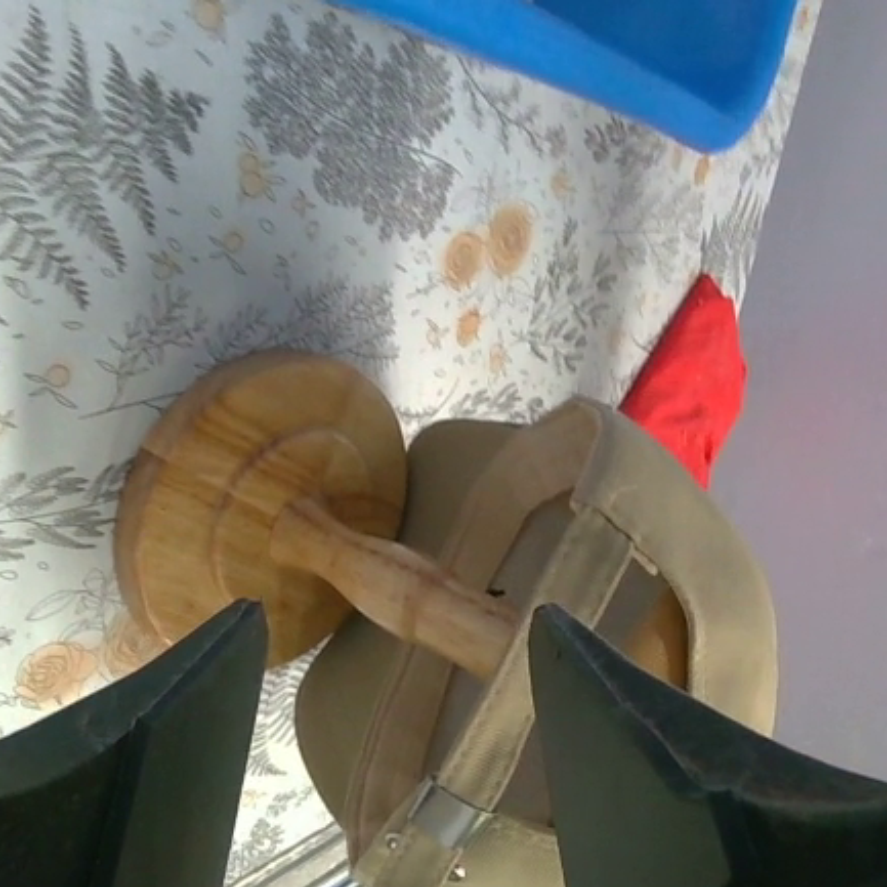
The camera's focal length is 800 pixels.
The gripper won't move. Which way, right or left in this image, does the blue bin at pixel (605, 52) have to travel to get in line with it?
Left
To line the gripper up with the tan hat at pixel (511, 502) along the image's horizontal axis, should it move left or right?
Right
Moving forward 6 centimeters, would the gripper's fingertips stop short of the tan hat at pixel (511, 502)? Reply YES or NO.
YES
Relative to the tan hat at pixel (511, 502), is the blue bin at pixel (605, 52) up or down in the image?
Up
